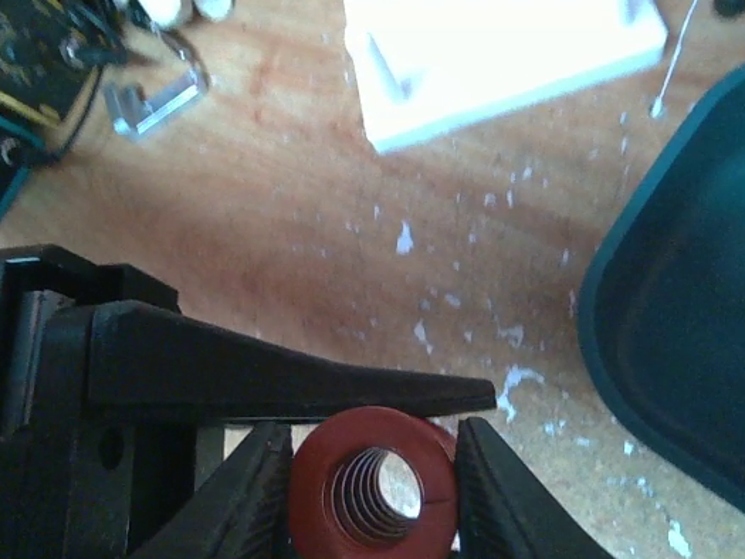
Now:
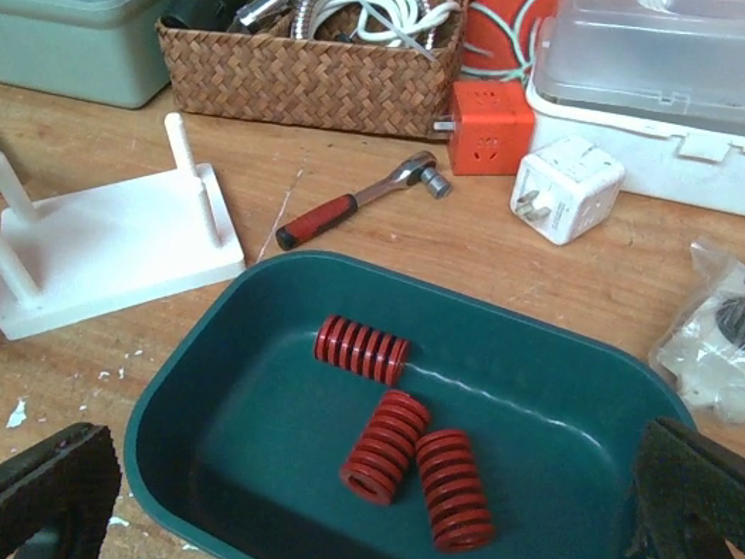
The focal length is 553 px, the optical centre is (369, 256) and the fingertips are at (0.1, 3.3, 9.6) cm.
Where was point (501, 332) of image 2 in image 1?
out of view
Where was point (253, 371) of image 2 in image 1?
[696, 211]
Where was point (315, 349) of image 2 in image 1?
out of view
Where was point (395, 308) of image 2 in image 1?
out of view
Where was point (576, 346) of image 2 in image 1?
out of view
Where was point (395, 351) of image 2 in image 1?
out of view
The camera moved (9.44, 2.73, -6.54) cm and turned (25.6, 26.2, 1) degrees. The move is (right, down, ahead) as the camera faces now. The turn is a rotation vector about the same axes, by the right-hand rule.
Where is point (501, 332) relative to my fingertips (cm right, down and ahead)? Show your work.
Same point in image 1: out of view, so can't triangulate
Depth ≈ 29.8 cm
Right of the camera = (x - centre x) * depth / focal length = (501 - 369) * 29.8 / 553 = 7.1 cm
Down from the camera = (y - centre y) * depth / focal length = (332 - 256) * 29.8 / 553 = 4.1 cm
From the fingertips = (right, down, depth) - fingertips = (7.1, 4.1, 29.8) - (0.1, 3.3, 9.6) = (7.0, 0.8, 20.2) cm
Would closing now pinch that exact spot? no
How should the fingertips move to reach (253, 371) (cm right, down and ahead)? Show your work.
Same point in image 1: (696, 211)
Lens distortion: small
Without the rotation = (696, 211) rotated by (-25.6, -26.2, -1) degrees = (419, 457)
Parallax in x = 419 - 253 = 166 px
Pixels from centre = 419 - 369 = 50 px
Depth = (focal length * move right - pixels from centre * move ahead) / parallax = (553 * 9.44 - 50 * (-6.54)) / 166 = (5220.32 - (-327)) / 166 = 5547.32 / 166 = 33.4 cm
Right of the camera = (x - centre x) * depth / focal length = (253 - 369) * 33.4 / 553 = -7.0 cm
Down from the camera = (y - centre y) * depth / focal length = (371 - 256) * 33.4 / 553 = 6.9 cm
From the fingertips = (right, down, depth) - fingertips = (-7.0, 6.9, 33.4) - (0.1, 3.3, 9.6) = (-7.1, 3.6, 23.8) cm
Would closing now pinch that exact spot? no
